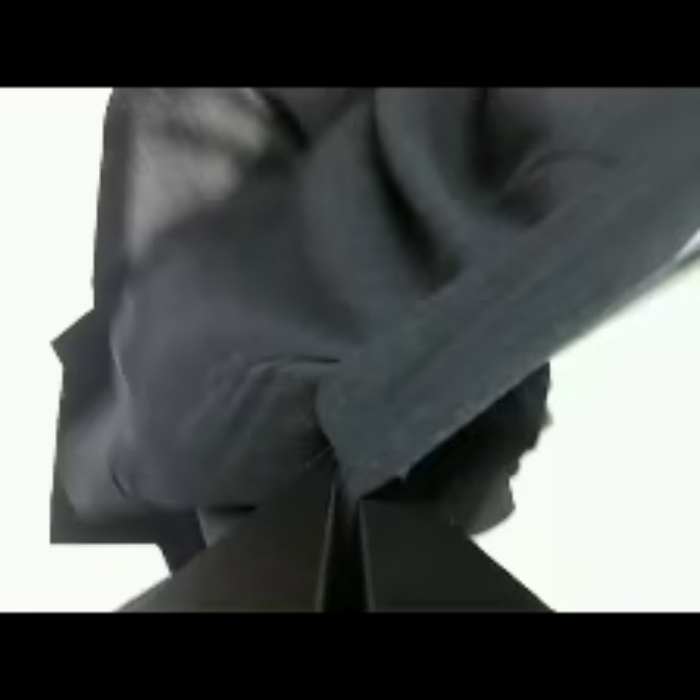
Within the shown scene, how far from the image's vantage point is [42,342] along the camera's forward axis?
1.462 ft

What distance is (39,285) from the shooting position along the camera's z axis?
1.450ft

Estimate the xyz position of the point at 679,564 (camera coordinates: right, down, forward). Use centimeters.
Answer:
(26.0, 14.9, 55.3)

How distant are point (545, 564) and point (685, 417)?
0.151m

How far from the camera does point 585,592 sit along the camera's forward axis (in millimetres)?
537

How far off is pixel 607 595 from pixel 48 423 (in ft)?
1.319

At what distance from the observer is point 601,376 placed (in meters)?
0.533

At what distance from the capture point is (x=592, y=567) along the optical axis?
21.16 inches

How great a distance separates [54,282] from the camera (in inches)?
17.44

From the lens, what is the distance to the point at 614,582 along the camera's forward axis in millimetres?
541

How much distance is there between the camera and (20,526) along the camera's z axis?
45.6 cm

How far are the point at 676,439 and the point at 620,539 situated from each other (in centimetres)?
8.5

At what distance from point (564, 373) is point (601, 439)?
0.056 meters

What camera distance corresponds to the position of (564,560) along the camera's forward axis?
53.4 centimetres

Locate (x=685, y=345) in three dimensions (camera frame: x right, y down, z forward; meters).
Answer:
(0.261, -0.012, 0.545)

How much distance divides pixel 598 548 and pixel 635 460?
69mm

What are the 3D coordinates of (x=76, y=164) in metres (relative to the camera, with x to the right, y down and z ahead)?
(-0.147, -0.117, 0.442)

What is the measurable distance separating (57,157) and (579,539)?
1.410 ft
